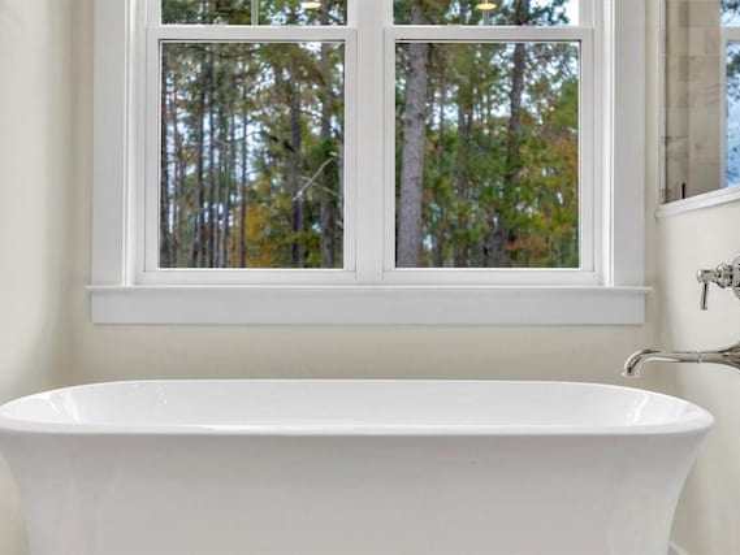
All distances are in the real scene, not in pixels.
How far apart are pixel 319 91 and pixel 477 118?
1.69 ft

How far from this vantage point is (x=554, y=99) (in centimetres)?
225

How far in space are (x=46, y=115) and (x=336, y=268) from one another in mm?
944

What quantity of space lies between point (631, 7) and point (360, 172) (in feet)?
3.13

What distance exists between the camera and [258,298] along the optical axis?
210 cm

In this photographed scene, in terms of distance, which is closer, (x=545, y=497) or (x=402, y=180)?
(x=545, y=497)

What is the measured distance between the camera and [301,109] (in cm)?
226

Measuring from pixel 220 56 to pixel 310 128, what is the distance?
368 mm

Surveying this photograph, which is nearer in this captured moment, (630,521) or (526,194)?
(630,521)

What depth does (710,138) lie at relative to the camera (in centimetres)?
180

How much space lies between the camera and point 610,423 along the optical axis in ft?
5.90

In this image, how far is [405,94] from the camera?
88.6 inches

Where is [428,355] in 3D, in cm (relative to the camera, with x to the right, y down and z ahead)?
(18, 23, 211)

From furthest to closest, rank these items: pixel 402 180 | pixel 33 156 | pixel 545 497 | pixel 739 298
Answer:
1. pixel 402 180
2. pixel 33 156
3. pixel 739 298
4. pixel 545 497

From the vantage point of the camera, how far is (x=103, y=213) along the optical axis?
6.95ft

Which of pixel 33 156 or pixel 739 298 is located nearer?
pixel 739 298

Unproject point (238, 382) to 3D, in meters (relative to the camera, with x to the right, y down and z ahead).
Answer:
(-0.36, 0.29, 1.95)

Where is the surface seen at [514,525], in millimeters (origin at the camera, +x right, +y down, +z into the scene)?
(265, 456, 1294)

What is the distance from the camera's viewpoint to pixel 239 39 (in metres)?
2.24

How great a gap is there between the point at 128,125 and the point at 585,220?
146 cm

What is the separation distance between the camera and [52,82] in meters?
2.01

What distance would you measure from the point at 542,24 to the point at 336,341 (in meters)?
1.21

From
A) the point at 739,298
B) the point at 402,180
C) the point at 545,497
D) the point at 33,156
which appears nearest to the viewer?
the point at 545,497
